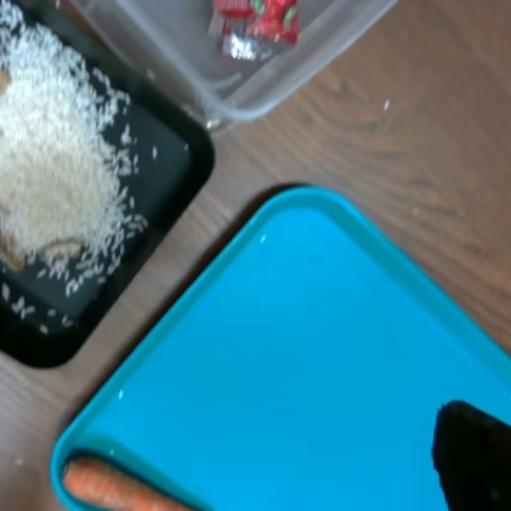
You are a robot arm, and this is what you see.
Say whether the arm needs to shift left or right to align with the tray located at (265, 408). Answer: Right
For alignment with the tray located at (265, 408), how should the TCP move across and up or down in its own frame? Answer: Right: 40 mm, down: 195 mm
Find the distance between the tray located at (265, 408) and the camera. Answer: 362 mm
